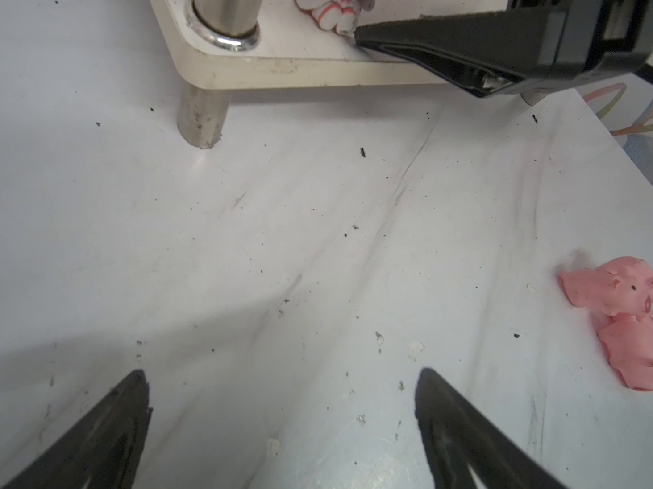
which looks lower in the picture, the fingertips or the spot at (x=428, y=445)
The spot at (x=428, y=445) is lower in the picture.

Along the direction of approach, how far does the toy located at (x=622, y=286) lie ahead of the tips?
Approx. 11.3 centimeters.

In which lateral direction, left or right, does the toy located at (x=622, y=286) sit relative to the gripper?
That's right.

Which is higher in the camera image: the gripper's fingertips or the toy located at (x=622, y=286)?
The toy located at (x=622, y=286) is higher in the camera image.

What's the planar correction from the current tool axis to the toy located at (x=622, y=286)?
The gripper should go 25.5 centimeters to the right and 5.6 centimeters down.

